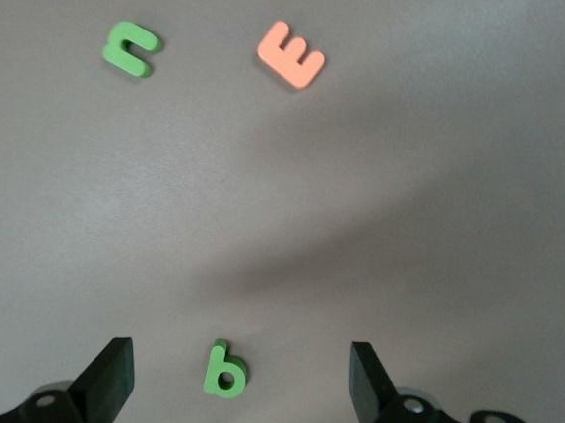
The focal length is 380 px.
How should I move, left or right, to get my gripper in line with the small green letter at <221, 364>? left
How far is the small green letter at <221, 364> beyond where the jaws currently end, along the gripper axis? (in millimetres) 59
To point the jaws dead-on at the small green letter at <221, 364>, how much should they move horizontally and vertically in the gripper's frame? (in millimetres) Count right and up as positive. [-16, -31]
